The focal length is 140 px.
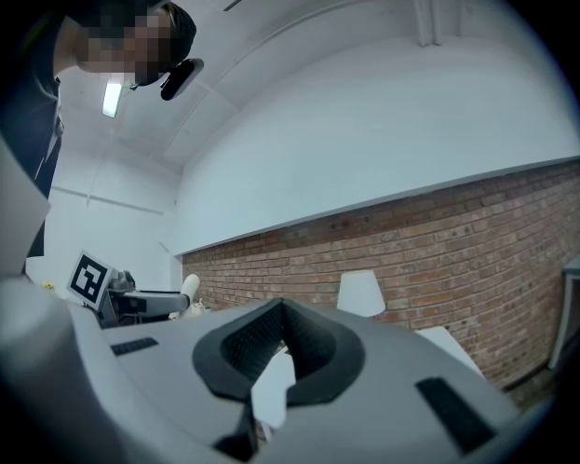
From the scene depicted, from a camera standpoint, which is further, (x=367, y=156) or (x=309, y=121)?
(x=309, y=121)

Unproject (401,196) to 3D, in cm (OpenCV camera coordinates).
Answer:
(53.3, -17.2, 56.0)

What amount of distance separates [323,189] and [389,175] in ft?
1.090

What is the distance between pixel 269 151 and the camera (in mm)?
966

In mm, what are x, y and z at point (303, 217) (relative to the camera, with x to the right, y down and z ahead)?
(75, -78, 753)

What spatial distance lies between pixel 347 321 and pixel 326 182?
72.9 centimetres

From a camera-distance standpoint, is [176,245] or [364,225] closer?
[364,225]

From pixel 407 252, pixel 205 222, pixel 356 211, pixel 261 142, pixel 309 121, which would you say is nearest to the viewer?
pixel 407 252

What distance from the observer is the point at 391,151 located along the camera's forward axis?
1.824 ft

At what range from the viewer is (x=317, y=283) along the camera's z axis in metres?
0.788

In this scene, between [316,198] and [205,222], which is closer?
[316,198]

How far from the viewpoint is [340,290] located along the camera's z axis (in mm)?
588

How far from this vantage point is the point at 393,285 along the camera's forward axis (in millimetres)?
587

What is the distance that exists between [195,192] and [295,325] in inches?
77.21

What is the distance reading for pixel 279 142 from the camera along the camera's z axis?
93.1 cm

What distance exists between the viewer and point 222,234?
1.098m

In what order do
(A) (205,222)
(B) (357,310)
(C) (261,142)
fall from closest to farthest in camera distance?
(B) (357,310)
(C) (261,142)
(A) (205,222)

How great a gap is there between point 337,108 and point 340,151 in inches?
15.05

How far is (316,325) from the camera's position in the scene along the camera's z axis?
0.075m

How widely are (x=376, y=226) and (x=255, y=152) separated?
40.76 inches

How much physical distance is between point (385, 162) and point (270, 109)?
1.153 m

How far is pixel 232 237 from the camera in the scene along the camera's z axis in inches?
40.16

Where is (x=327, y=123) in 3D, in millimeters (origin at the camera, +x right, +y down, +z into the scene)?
(238, -696, 759)
